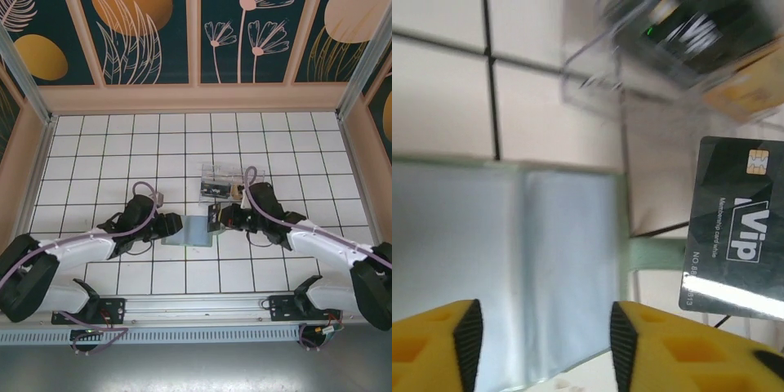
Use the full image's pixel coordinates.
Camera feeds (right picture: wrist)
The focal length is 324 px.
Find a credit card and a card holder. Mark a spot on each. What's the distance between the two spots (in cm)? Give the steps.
Credit card: pixel (744, 236), depth ~ 15.2 cm
Card holder: pixel (478, 254), depth ~ 12.8 cm
Gap in the image plane ~ 12.1 cm
Depth gap = 15.2 - 12.8 = 2.4 cm
Straight-line distance = sqrt(gap in the image plane**2 + depth gap**2) = sqrt(12.1**2 + 2.4**2) = 12.3 cm
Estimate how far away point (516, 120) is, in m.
0.155
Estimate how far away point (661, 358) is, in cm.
6.1
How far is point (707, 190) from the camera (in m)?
0.154
